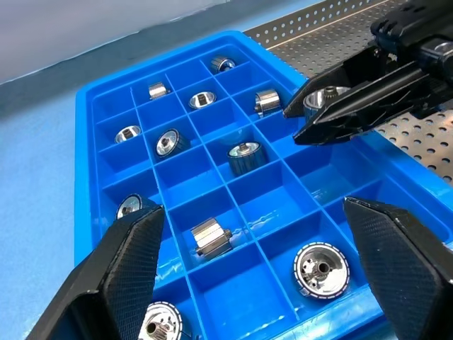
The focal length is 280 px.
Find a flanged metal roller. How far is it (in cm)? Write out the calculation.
Location: (321, 267)
Edge pixels: (293, 270), (349, 270)
Span in pixels = 349 - 293 = 56 px
True span ~ 3.6 cm
Depth = focal length * true span / span in pixels = 280 * 3.6 / 56 = 18.0 cm
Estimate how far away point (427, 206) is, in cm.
16.2
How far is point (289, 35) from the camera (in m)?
0.480
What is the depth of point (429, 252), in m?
0.064
